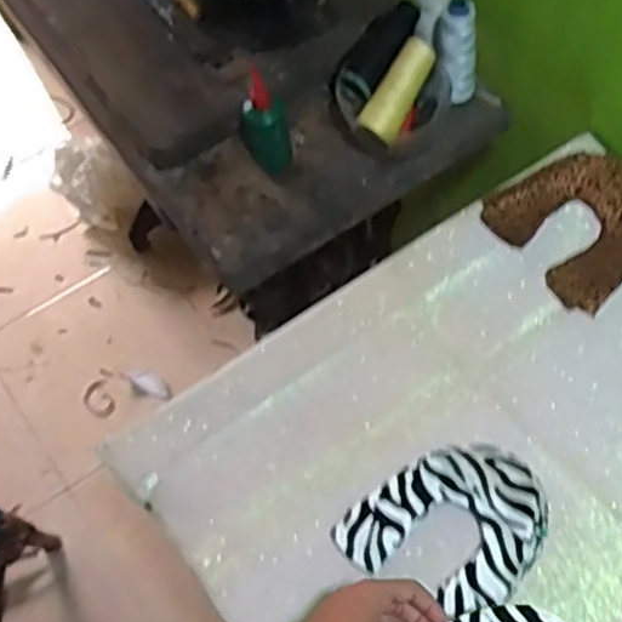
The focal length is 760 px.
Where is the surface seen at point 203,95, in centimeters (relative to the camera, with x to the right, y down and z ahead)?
(-11.6, -23.8, 93.4)

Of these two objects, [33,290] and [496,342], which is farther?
[33,290]

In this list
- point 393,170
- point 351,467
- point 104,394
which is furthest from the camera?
point 104,394

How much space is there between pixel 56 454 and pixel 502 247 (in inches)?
42.59

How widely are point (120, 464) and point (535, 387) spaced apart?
0.395m

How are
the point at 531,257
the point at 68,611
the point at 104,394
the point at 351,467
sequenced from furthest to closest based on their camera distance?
1. the point at 104,394
2. the point at 68,611
3. the point at 531,257
4. the point at 351,467

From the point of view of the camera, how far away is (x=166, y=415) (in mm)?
734

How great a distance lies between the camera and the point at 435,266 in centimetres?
78.5

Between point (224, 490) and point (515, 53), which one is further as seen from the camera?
point (515, 53)

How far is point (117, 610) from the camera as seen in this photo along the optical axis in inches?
56.29

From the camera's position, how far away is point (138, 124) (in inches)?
35.08

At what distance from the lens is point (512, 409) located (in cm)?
70.5

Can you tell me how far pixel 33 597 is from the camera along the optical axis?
1406 millimetres

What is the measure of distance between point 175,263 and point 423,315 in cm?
107.7

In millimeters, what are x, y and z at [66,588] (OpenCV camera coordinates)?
(-449, 516, 1427)

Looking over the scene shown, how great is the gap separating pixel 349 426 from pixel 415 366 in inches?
3.50

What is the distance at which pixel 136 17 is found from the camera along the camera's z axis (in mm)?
972

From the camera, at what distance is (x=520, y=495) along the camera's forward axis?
2.115 ft

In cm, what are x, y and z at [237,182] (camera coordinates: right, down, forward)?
(-7.6, -13.5, 88.1)

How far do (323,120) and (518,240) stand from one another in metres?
0.283

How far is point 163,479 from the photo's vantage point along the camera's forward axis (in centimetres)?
71.0

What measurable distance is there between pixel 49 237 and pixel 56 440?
493mm

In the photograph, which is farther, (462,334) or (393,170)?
(393,170)
